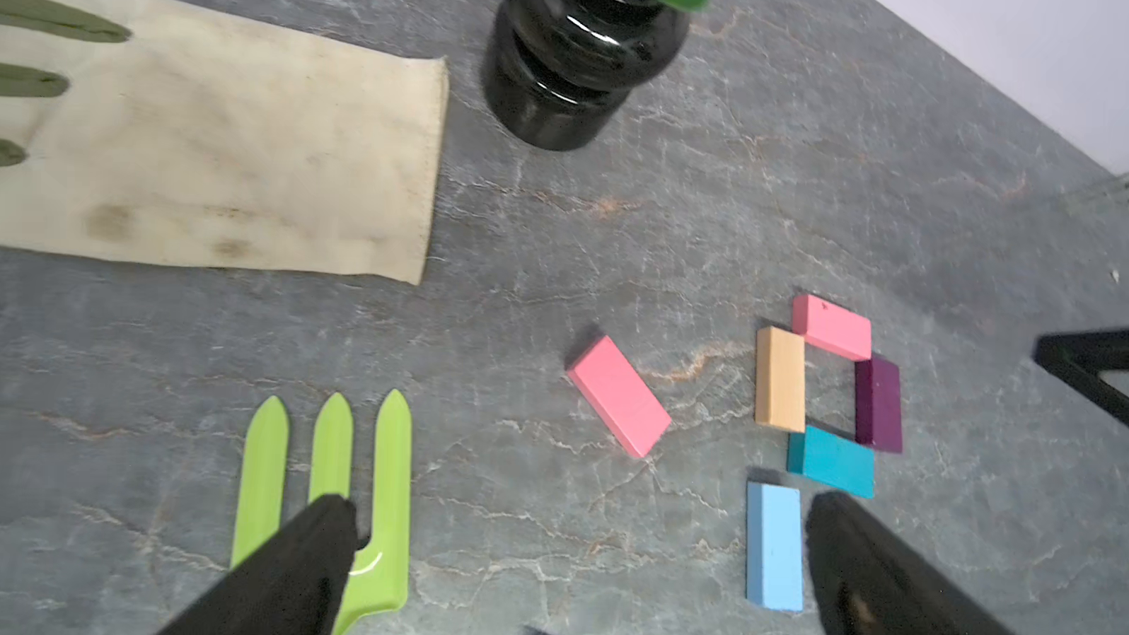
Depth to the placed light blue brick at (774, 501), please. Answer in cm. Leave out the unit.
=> 28.6
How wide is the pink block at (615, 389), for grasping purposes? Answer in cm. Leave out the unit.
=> 3.1
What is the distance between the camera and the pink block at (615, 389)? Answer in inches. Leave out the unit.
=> 10.5
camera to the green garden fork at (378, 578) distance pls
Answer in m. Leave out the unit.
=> 0.211
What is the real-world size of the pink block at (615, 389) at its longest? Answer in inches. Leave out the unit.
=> 2.4
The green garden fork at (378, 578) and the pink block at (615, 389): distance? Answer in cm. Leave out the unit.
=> 13.9
